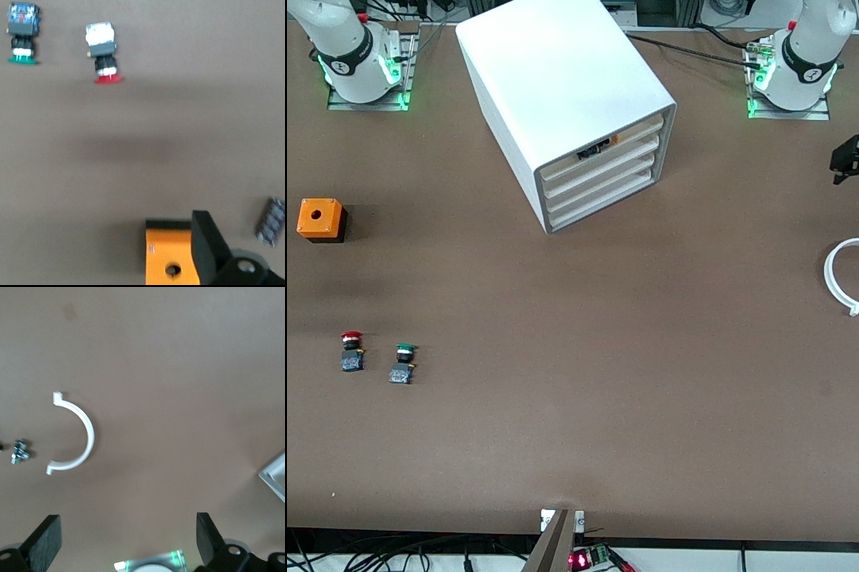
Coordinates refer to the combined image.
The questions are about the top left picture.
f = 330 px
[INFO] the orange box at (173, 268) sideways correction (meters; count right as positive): 0.09
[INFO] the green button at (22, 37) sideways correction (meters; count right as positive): -0.12
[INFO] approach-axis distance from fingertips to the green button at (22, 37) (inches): 11
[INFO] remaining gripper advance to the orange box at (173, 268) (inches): 10
